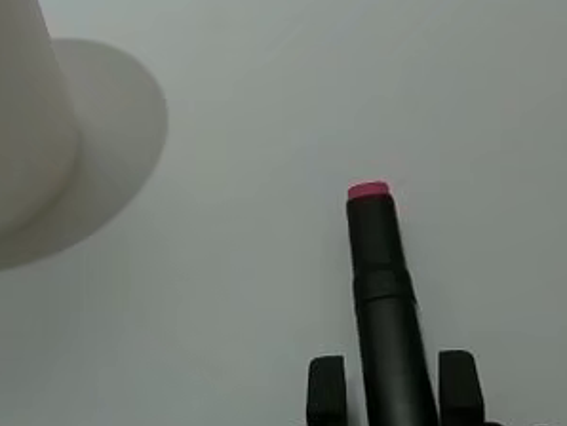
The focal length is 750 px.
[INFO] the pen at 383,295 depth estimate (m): 0.182
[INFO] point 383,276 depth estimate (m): 0.185
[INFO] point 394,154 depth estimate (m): 0.263
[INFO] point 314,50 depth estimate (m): 0.292
